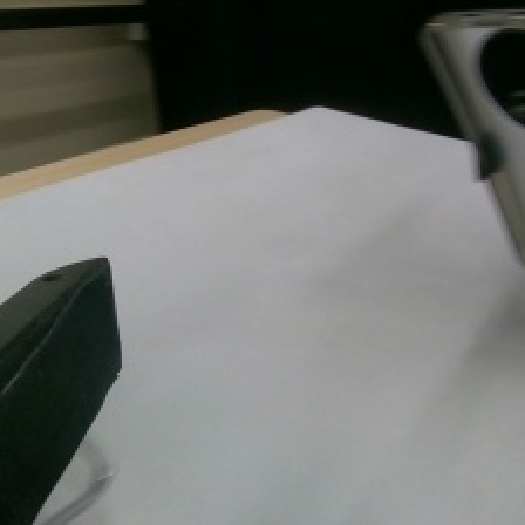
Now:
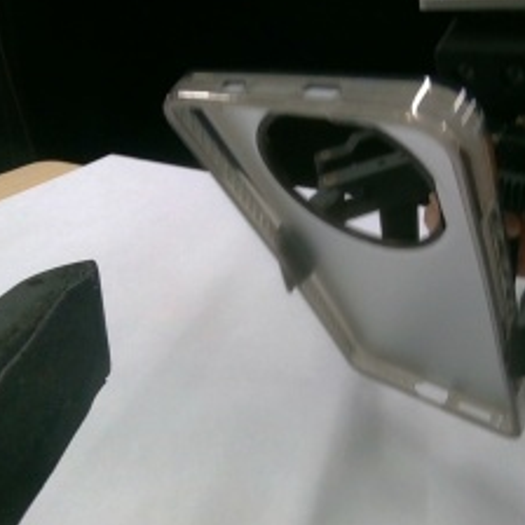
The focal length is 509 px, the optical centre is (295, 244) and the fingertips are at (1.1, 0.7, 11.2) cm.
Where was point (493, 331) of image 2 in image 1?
out of view
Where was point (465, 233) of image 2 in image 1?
out of view
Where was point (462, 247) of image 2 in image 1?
out of view
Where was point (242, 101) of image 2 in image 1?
[468, 25]
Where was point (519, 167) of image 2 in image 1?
out of view
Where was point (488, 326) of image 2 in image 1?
out of view
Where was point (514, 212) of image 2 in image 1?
out of view
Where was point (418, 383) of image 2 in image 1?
out of view
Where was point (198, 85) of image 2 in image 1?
[440, 19]
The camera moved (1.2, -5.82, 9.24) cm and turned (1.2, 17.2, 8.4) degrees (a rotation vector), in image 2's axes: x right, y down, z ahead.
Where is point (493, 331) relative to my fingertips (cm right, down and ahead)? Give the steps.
Same point in image 1: out of view, so can't triangulate
Depth ~ 14.1 cm
Right of the camera = (x - centre x) * depth / focal length = (493 - 295) * 14.1 / 509 = 5.5 cm
Down from the camera = (y - centre y) * depth / focal length = (331 - 244) * 14.1 / 509 = 2.4 cm
From the fingertips = (right, down, depth) - fingertips = (5.5, 2.4, 14.1) - (1.1, 0.7, 11.2) = (4.4, 1.7, 2.9) cm
Between the fingers? no
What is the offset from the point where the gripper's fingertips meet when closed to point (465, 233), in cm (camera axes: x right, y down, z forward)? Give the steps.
Same point in image 1: out of view, so can't triangulate
Depth ~ 11.2 cm
Right of the camera = (x - centre x) * depth / focal length = (465 - 295) * 11.2 / 509 = 3.7 cm
Down from the camera = (y - centre y) * depth / focal length = (233 - 244) * 11.2 / 509 = -0.2 cm
From the fingertips = (right, down, depth) - fingertips = (3.7, -0.2, 11.2) - (1.1, 0.7, 11.2) = (2.6, -0.9, 0.0) cm
Between the fingers? maybe
